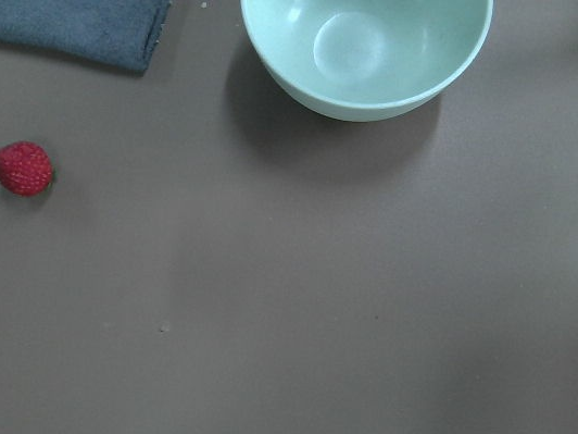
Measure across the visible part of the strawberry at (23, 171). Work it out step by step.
True size: about 3.1 cm
Opposite edges: (14, 143), (32, 195)
Size in pixels = sqrt((32 - 14)^2 + (195 - 143)^2) = 55 px
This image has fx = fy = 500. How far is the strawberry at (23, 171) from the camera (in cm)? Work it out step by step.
Depth = focal length * true size / size in pixels = 500 * 3.1 / 55 = 28.2 cm
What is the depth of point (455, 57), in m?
0.27
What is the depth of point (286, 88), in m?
0.28
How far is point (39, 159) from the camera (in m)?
0.30
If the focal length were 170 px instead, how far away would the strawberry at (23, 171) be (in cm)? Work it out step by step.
Depth = focal length * true size / size in pixels = 170 * 3.1 / 55 = 9.6 cm
